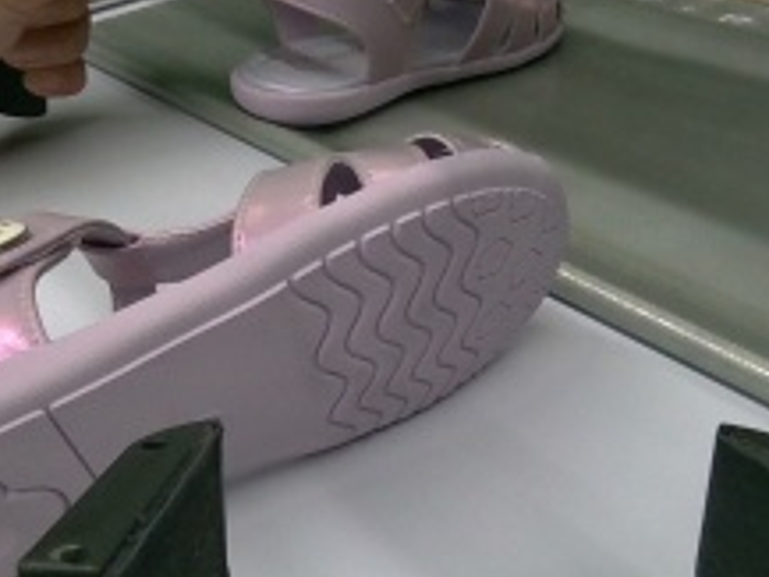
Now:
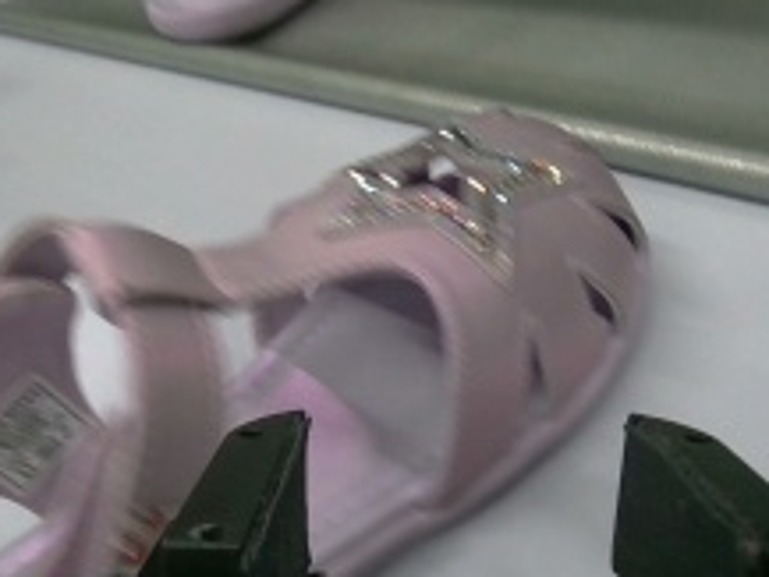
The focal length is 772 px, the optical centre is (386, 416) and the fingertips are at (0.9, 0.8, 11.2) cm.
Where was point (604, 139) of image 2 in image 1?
[643, 316]
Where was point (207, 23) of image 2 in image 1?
[284, 105]
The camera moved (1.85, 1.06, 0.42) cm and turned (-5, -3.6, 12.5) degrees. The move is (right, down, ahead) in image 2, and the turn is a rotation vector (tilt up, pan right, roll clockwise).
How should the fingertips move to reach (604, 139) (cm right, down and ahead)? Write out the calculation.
In image 1: (643, 316)
Lens distortion: small
With the camera's turn undone = (643, 316) rotated by (5, 3.6, -12.5) degrees = (666, 183)
Disparity in x = 666 − 604 = 62 px
Pixels from centre = 666 − 386 = 280 px
Depth = (focal length × move right − pixels from centre × move ahead) ÷ disparity = (772 × 1.85 − 280 × 0.42) ÷ 62 = (1428.2 − 117.6) ÷ 62 = 1310.6 ÷ 62 = 21.1 cm
Right of the camera = (x − centre x) × depth ÷ focal length = (604 − 386) × 21.1 ÷ 772 = 6.0 cm
Down from the camera = (y − centre y) × depth ÷ focal length = (139 − 416) × 21.1 ÷ 772 = -7.6 cm
Offset = (right, down, depth) − fingertips = (6.0, -7.6, 21.1) − (0.9, 0.8, 11.2) = (5.1, -8.4, 9.9) cm
Would the fingertips close on that exact spot? no
